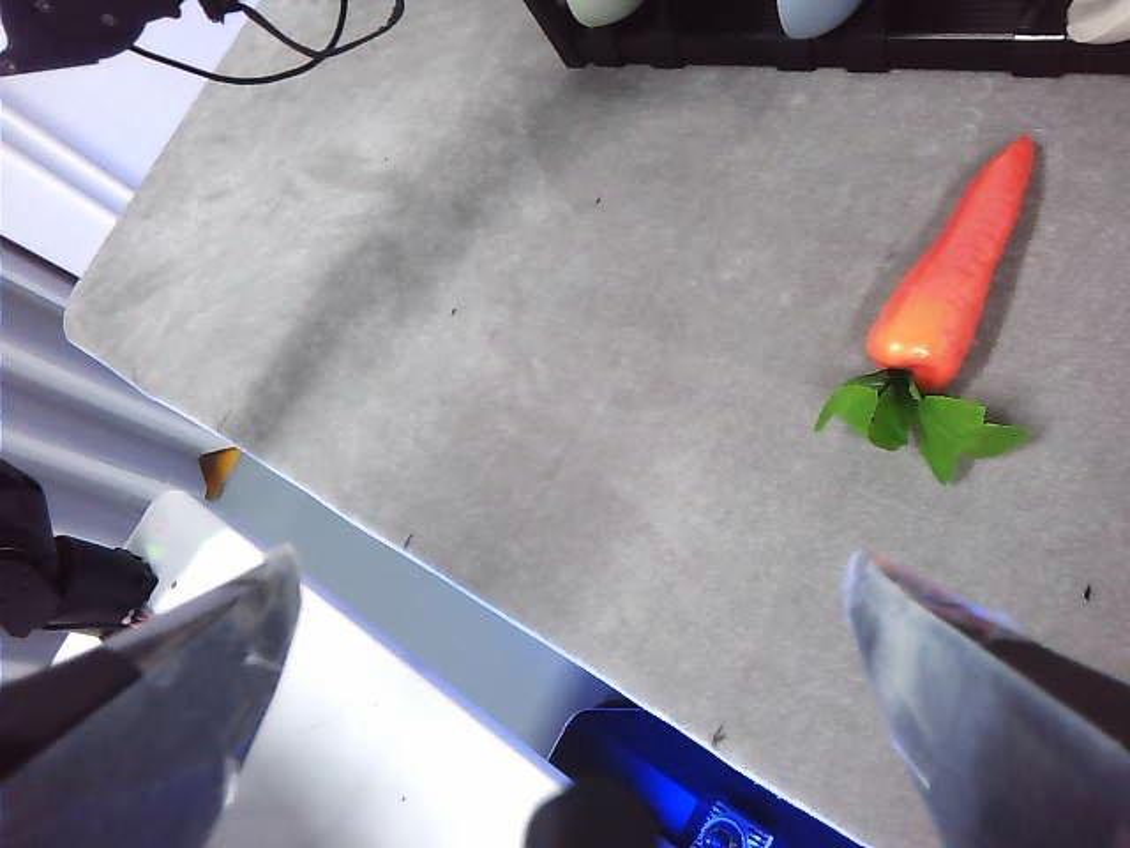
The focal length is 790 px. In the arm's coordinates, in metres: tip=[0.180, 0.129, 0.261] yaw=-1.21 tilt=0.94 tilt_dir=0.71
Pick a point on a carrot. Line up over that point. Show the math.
Carrot: at (945, 292)
Where the gripper would land: (828, 747)
Offset right in the image ≈ 0.083 m
Offset up in the image ≈ 0.179 m
Image right, in the arm's axes = (cos(yaw), sin(yaw)) = (cos(-1.21), sin(-1.21)) = (0.353, -0.936)
Image up, in the arm's axes = (-sin(yaw), cos(yaw)) = (0.936, 0.353)
Move = offset right × image right + offset up × image up = 0.083 × (0.353, -0.936) + 0.179 × (0.936, 0.353) = (0.197, -0.015) m
Goal = tip + move = (0.180, 0.129) + (0.197, -0.015) = (0.377, 0.114) m
Distance to move = √(0.197² + (-0.015)²) = 0.198 m
Lined up already (within 0.02 m)? 0.198 ≥ 0.02, so no
